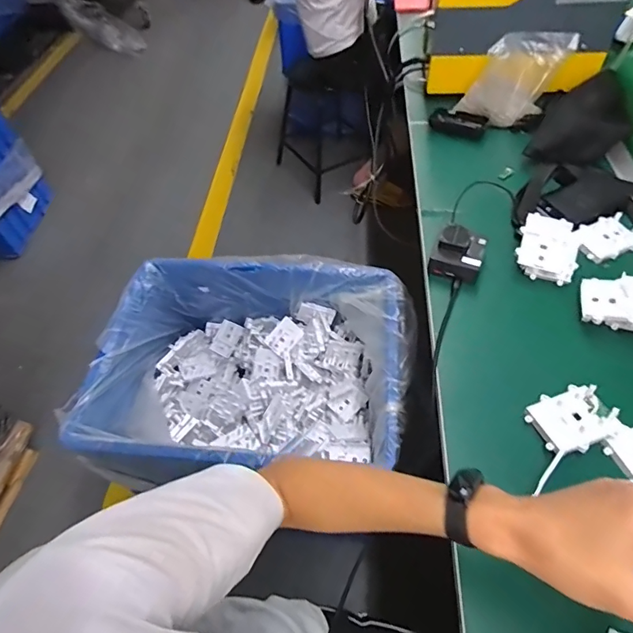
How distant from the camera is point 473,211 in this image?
2.278ft

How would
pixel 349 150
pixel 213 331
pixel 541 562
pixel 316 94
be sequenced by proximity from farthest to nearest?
pixel 349 150 → pixel 316 94 → pixel 213 331 → pixel 541 562

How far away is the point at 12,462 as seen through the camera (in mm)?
1094

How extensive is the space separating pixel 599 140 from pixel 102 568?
0.90 meters

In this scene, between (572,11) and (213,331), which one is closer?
(572,11)

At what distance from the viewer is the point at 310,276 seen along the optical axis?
2.925 feet

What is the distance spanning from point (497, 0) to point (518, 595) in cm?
90.8

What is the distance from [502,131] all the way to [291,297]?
1.704 feet

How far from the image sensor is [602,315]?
21.79 inches

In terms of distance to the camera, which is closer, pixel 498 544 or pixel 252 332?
pixel 498 544

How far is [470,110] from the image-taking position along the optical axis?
846mm

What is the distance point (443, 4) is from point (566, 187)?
0.40 metres

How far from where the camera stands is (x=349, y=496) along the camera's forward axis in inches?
16.58

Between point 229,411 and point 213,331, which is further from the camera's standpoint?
point 213,331

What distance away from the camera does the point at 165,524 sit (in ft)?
0.95

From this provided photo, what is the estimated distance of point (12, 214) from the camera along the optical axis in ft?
5.28

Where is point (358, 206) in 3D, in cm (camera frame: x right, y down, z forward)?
(13.8, -36.2, 143.5)

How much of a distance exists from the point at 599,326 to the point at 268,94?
212.4 centimetres

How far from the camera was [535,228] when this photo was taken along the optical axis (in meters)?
0.62

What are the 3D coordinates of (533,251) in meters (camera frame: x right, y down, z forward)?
(0.307, -0.093, 0.616)

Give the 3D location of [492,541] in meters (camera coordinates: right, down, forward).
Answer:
(0.123, 0.156, 0.303)

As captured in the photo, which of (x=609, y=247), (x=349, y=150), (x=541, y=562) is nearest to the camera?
(x=541, y=562)

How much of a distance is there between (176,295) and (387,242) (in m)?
0.99
